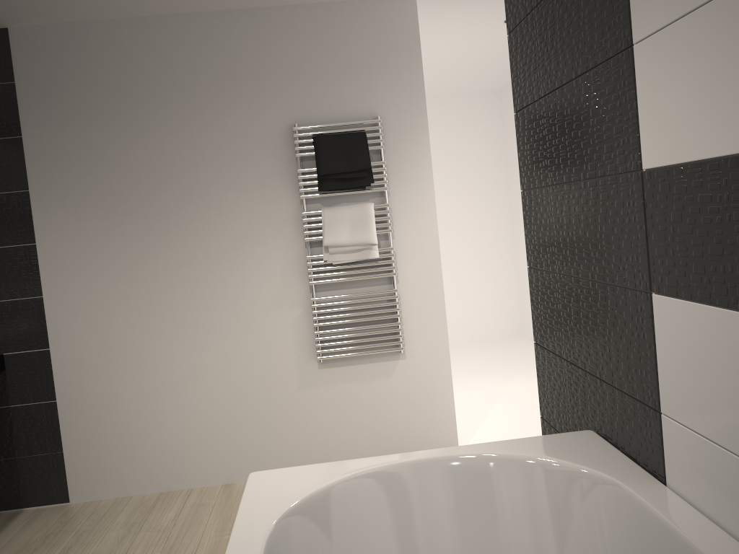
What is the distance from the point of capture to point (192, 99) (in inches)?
133

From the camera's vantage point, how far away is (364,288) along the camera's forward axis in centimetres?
349

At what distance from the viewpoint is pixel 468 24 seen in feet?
13.4

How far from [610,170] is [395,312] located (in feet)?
6.60

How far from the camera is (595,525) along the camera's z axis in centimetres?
156

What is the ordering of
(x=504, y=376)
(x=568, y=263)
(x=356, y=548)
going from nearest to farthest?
(x=356, y=548)
(x=568, y=263)
(x=504, y=376)

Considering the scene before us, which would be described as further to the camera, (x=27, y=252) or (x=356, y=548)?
(x=27, y=252)

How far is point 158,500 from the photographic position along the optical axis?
3365mm

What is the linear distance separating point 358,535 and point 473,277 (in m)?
5.06

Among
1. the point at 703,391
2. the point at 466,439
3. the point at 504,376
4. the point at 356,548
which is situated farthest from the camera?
the point at 504,376

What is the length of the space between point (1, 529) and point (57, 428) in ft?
1.72

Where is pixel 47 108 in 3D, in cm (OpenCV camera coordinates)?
(-167, -77, 332)

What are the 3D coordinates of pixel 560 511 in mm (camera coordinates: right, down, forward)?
(490, 655, 1642)

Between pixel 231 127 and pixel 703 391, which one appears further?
pixel 231 127

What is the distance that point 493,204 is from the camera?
21.5ft

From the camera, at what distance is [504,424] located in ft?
13.2

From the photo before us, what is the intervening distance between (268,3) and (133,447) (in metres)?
2.47

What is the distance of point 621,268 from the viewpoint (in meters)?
1.60

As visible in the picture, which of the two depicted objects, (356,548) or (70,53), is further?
(70,53)

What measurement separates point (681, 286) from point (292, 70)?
2.55 meters

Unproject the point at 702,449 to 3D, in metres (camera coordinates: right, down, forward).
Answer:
(0.69, 0.40, 1.32)

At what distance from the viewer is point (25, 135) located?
131 inches

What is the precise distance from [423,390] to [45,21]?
2769 millimetres
